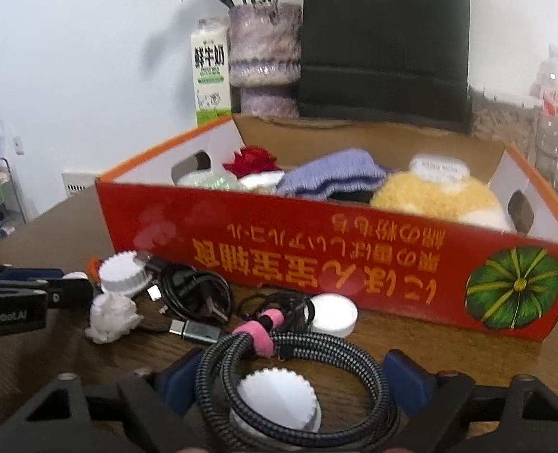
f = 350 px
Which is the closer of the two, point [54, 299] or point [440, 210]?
Point [54, 299]
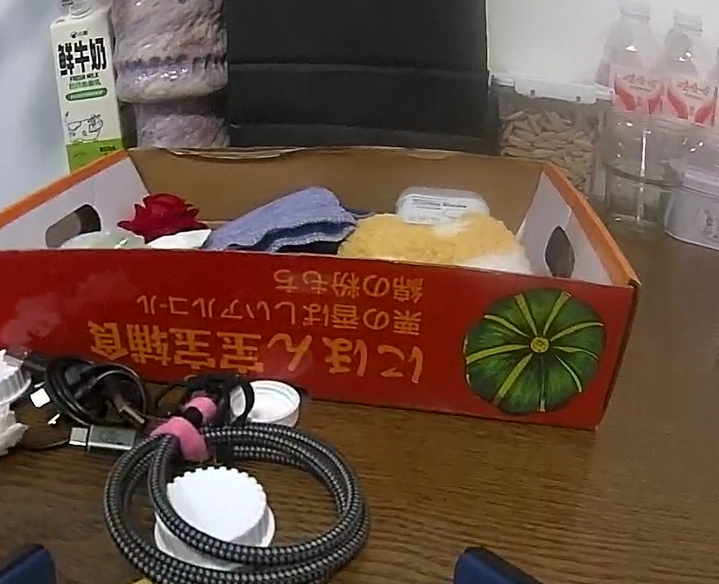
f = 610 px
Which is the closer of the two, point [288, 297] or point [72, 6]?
Point [288, 297]
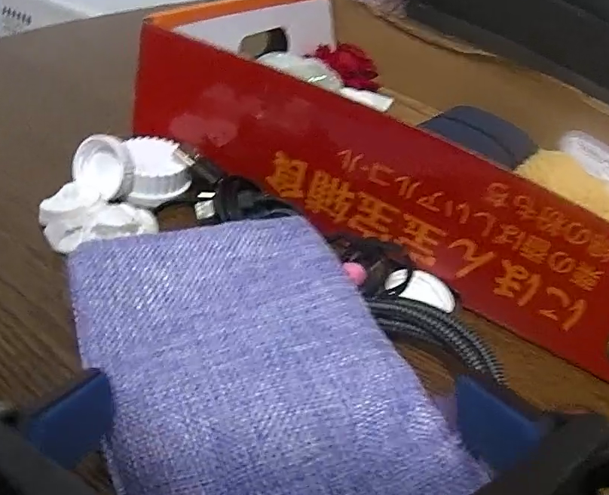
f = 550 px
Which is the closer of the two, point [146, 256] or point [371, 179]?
Point [146, 256]
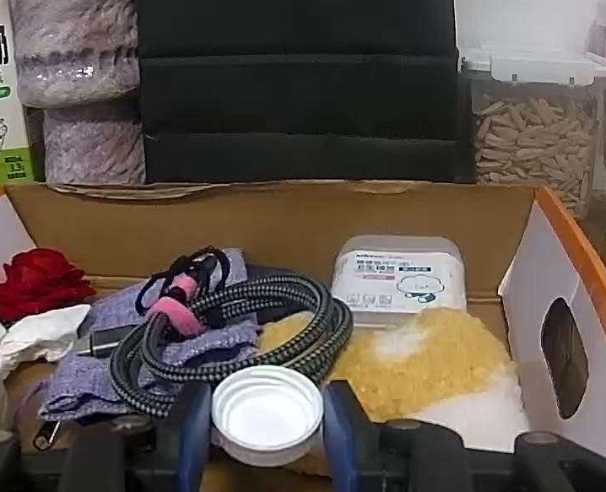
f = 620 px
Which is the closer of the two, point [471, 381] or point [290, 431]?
Point [290, 431]
